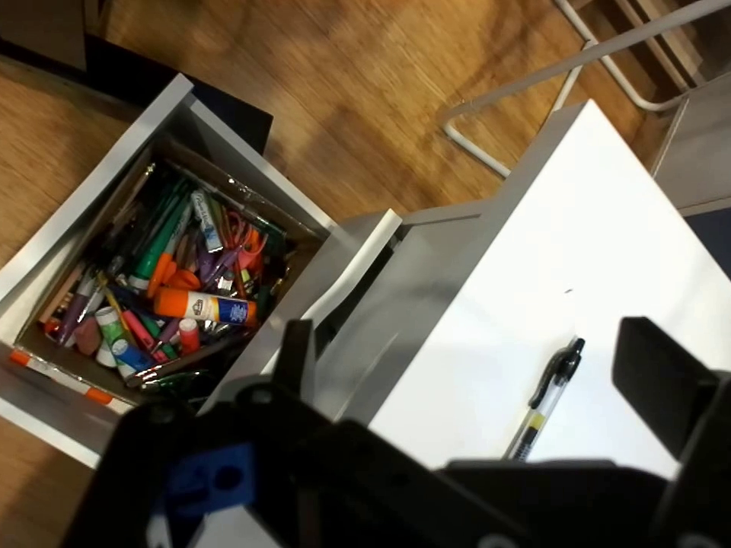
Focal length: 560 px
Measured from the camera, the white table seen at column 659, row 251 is 386 millimeters away.
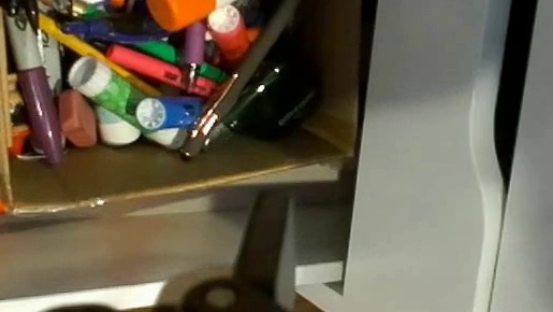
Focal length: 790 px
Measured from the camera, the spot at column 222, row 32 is 429 millimeters away.
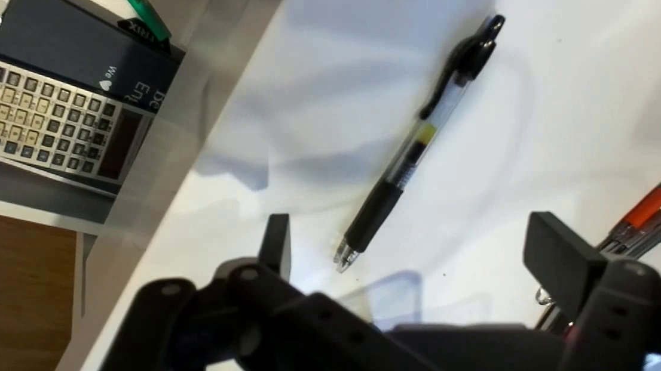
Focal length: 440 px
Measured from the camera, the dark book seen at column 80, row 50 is 323 millimeters away.
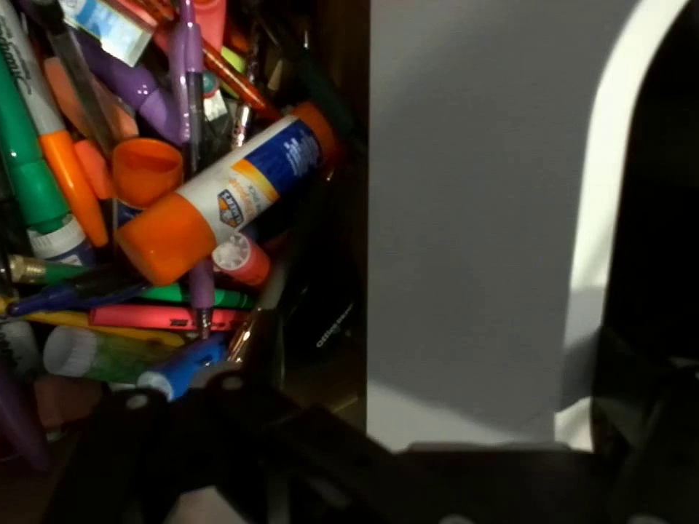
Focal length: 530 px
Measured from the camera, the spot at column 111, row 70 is 210 millimeters away.
